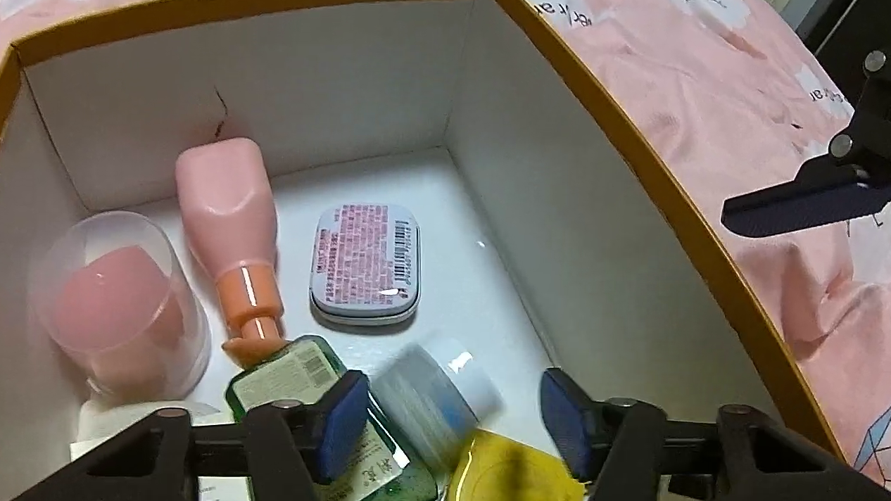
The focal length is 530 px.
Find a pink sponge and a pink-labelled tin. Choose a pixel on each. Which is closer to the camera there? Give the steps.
Pink sponge: pixel (117, 307), depth ≈ 15.4 cm
Pink-labelled tin: pixel (367, 262), depth ≈ 22.6 cm
Comparison: 15.4 < 22.6
Closer: pink sponge
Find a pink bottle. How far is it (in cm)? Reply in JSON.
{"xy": [233, 223], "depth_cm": 20.1}
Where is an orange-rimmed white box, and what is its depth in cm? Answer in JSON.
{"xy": [583, 197], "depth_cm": 19.6}
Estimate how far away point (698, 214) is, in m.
0.142
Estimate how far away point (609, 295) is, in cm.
19.3
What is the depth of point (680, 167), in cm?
27.2
